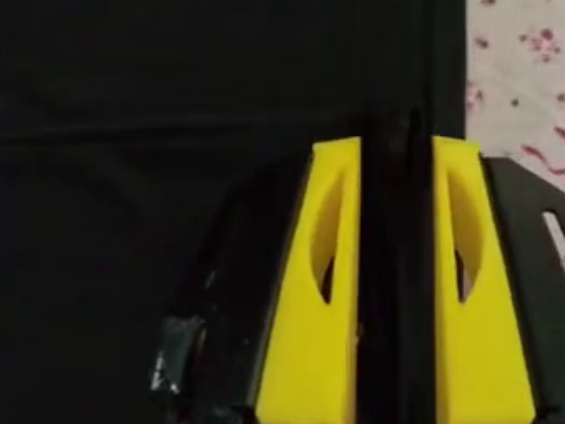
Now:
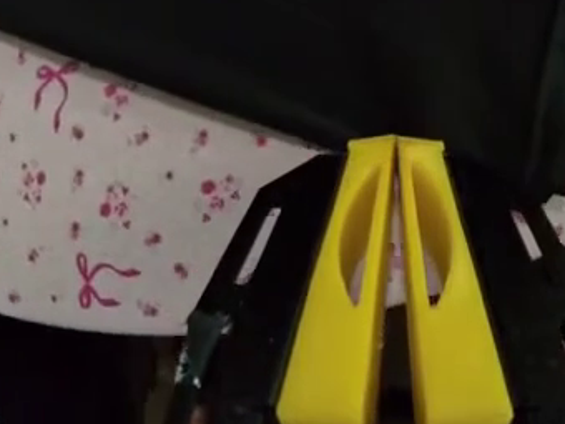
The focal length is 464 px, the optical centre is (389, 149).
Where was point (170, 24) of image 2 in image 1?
[58, 390]
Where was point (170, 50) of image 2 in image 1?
[68, 415]
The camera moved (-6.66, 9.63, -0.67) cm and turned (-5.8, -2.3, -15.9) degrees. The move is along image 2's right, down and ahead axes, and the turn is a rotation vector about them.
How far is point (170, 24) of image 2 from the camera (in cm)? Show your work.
Same point in image 1: (58, 390)
Lens distortion: too large to triangulate
Depth by eye ≈ 17.5 cm
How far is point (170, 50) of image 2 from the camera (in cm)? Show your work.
Same point in image 1: (68, 415)
Lens distortion: too large to triangulate
Depth by eye ≈ 17.4 cm
